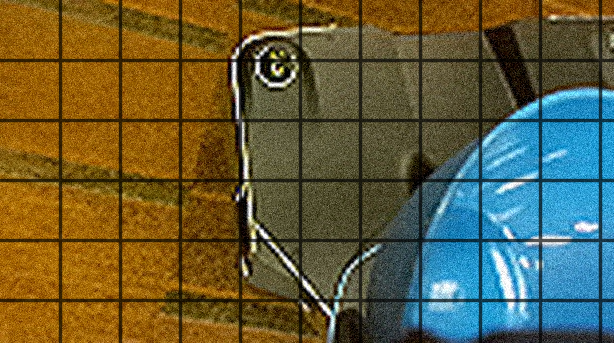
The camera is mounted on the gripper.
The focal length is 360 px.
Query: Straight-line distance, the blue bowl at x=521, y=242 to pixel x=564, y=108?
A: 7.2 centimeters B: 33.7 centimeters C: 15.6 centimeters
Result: A: 7.2 centimeters
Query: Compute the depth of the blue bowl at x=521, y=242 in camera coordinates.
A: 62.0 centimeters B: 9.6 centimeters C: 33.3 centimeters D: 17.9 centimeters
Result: D: 17.9 centimeters
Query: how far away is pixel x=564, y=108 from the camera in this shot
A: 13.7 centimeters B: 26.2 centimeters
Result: A: 13.7 centimeters
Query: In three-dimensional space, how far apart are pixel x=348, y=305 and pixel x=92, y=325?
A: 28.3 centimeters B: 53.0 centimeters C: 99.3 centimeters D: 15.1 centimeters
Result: B: 53.0 centimeters
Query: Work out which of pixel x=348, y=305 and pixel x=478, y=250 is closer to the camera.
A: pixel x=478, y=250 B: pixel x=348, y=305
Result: A: pixel x=478, y=250
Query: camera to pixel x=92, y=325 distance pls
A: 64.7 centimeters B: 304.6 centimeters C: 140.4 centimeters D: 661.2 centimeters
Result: A: 64.7 centimeters
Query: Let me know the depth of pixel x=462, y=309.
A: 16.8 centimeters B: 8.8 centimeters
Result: A: 16.8 centimeters
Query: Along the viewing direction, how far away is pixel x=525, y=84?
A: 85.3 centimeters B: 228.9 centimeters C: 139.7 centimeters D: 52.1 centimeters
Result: D: 52.1 centimeters
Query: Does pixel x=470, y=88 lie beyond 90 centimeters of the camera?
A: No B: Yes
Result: A: No
